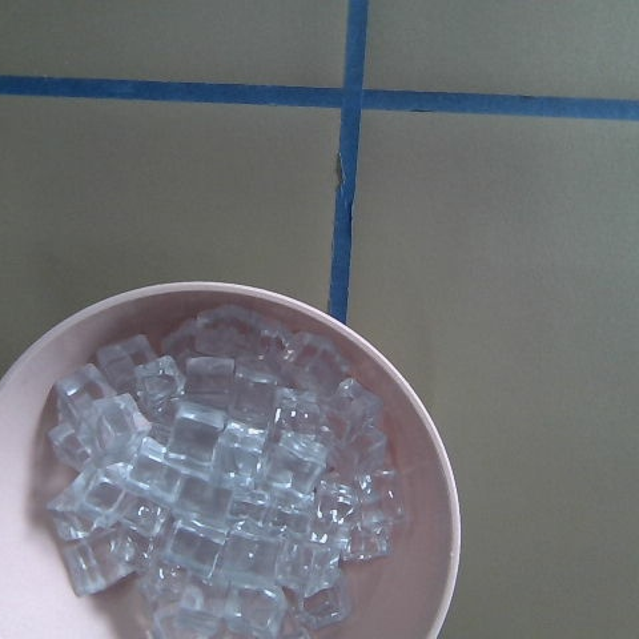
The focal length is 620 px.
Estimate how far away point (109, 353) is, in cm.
29.0
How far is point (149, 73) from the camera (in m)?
0.327
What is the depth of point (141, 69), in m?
0.327
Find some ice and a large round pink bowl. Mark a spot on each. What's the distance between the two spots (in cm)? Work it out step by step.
Ice: at (119, 358), depth ≈ 29.0 cm
Large round pink bowl: at (24, 598), depth ≈ 27.4 cm
Difference in the image plane ≈ 11.2 cm
Depth difference = 29.0 - 27.4 = 1.6 cm
Total distance = sqrt(difference in the image plane^2 + depth difference^2) = sqrt(11.2^2 + 1.6^2) = 11.3 cm
